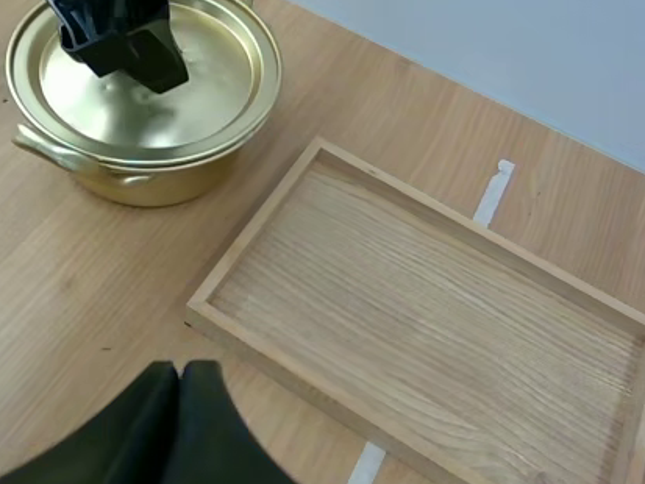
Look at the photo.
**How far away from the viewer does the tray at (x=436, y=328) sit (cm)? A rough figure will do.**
Around 38 cm.

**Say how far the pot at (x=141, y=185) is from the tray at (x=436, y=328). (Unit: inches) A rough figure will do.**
Around 8 in.

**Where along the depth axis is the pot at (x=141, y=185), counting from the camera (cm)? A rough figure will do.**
Around 37 cm.

